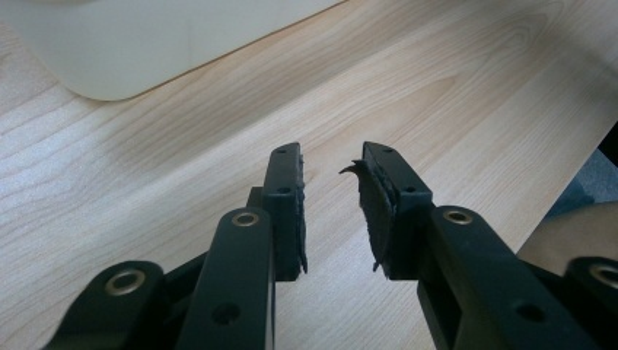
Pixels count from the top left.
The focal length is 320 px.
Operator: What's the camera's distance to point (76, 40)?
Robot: approximately 0.119 m
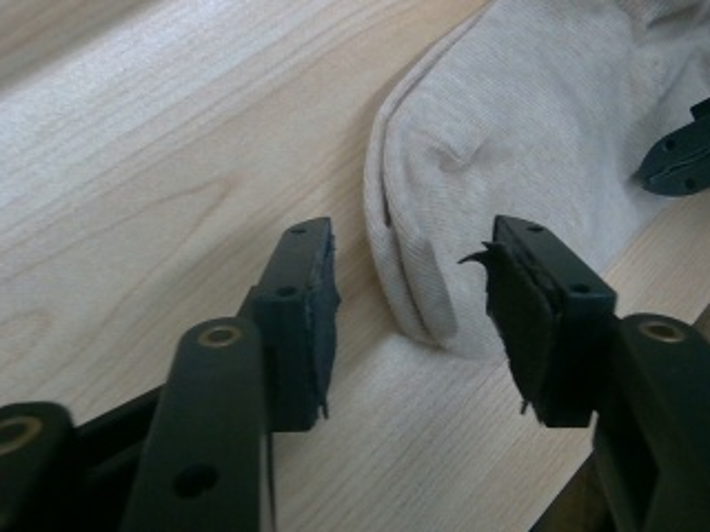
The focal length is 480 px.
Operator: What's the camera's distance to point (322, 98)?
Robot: approximately 0.126 m
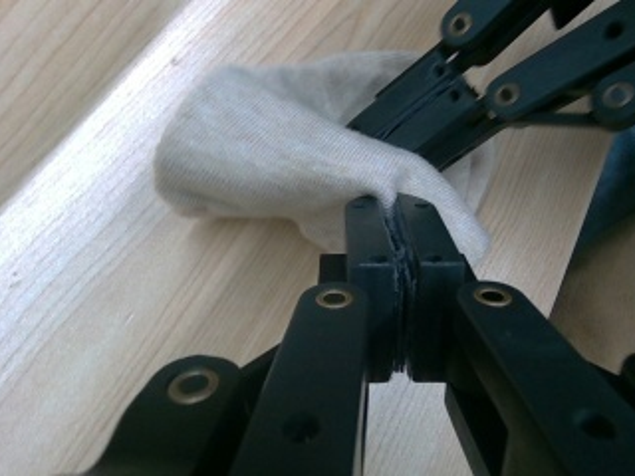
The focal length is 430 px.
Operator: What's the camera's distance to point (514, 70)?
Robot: approximately 0.094 m
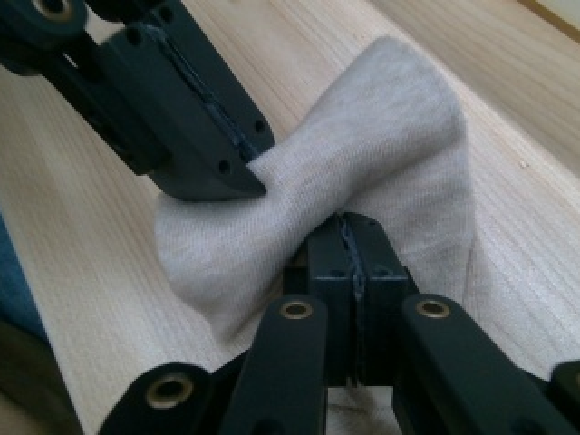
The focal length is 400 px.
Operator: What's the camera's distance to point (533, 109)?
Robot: approximately 0.136 m
